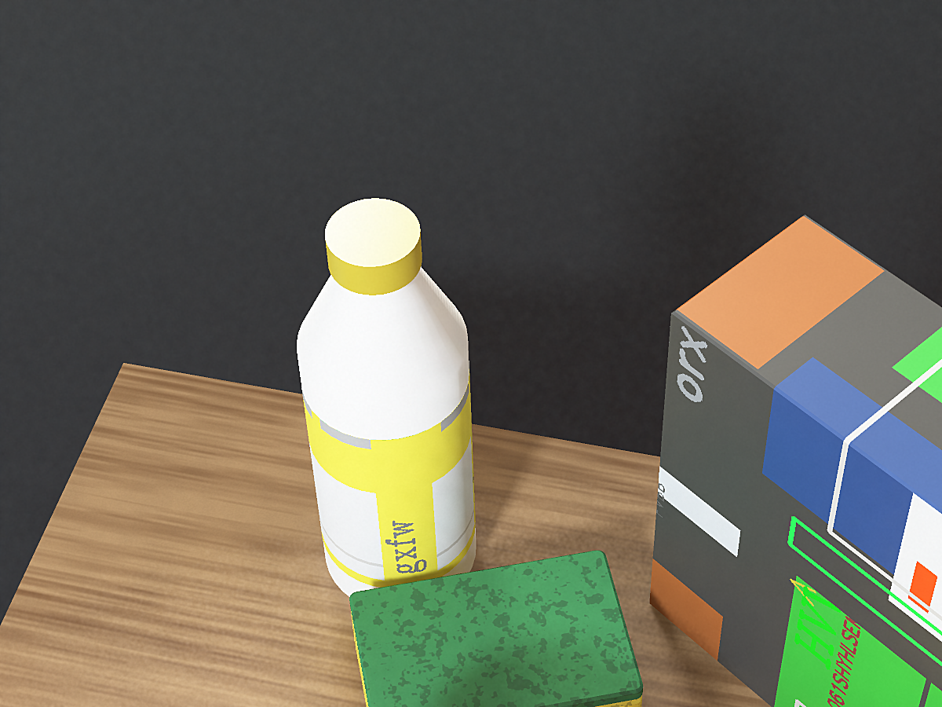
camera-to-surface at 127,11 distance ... 0.914 metres.
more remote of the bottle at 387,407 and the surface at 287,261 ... The surface at 287,261.
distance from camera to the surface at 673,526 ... 0.691 metres.
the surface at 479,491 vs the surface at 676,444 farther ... The surface at 479,491.
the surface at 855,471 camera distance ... 0.587 metres.
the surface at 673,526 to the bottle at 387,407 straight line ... 0.114 metres.
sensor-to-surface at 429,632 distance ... 0.697 metres.
